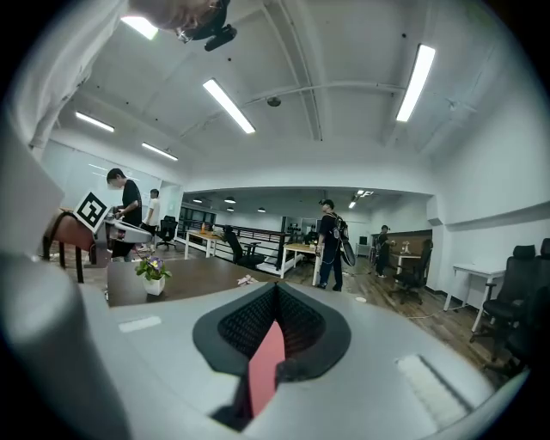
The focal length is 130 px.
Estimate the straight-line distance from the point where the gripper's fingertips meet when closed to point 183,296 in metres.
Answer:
0.509

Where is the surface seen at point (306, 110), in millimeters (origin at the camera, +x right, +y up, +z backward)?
(532, 1993, -1977)

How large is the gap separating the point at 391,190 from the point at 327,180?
1.354m

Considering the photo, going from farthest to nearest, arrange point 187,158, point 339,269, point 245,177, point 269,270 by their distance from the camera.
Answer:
point 187,158 > point 245,177 > point 269,270 > point 339,269

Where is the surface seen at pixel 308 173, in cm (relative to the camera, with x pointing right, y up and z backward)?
(69.8, 98.6, -276.7)

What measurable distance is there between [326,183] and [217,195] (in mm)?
4433

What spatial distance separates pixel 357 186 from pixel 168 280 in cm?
298.4

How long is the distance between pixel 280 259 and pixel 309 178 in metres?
2.000

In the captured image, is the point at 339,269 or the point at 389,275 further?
the point at 389,275

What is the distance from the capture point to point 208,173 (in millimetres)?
4057

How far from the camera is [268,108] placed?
2.146 metres

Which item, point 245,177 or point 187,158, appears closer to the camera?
point 245,177

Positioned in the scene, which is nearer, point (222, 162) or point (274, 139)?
point (274, 139)

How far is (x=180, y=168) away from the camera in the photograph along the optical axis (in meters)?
4.139

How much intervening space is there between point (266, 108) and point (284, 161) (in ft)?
4.115

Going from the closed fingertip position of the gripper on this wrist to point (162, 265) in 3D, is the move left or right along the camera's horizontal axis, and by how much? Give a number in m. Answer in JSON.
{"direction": "left", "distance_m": 0.400}

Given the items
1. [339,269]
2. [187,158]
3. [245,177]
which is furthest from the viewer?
[187,158]

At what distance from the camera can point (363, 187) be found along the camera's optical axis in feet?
7.548

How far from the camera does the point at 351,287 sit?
2.318 metres

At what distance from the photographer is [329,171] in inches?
102.15

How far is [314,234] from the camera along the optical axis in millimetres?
3802

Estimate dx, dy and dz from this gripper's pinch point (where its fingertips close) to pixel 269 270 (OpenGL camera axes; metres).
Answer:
(-0.181, -1.138, -2.647)

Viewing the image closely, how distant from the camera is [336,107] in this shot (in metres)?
1.824

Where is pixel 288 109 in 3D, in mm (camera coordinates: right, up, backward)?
(207, 2129, -2115)

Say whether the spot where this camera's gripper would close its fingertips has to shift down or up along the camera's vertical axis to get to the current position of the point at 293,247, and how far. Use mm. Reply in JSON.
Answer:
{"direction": "down", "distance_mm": 614}

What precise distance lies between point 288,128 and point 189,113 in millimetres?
2539

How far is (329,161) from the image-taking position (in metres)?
2.611
